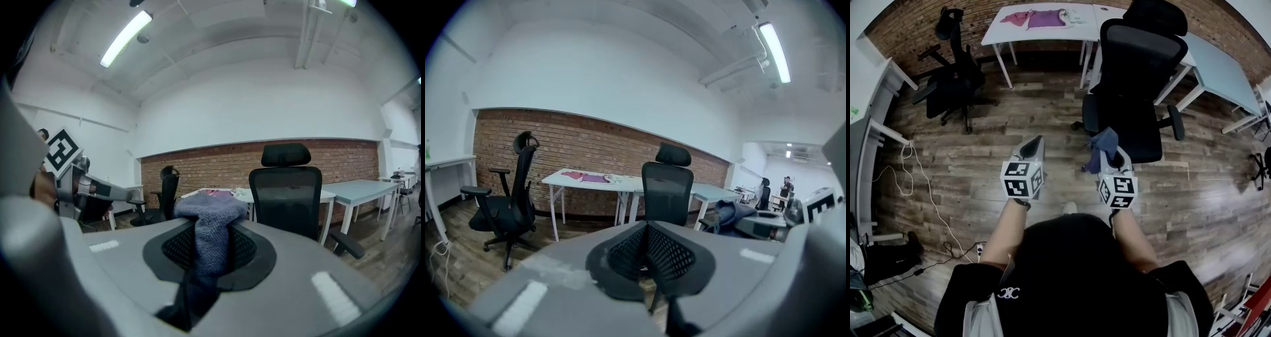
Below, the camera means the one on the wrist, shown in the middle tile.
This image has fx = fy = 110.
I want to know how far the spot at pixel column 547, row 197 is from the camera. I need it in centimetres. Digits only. 120.9
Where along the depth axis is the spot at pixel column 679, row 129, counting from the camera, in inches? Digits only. 59.2
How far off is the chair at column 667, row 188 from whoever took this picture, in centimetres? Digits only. 76.9
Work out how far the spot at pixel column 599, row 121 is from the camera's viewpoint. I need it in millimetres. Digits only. 1271
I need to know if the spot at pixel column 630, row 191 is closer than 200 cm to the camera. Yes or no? Yes.
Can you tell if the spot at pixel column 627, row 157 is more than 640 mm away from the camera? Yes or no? Yes.
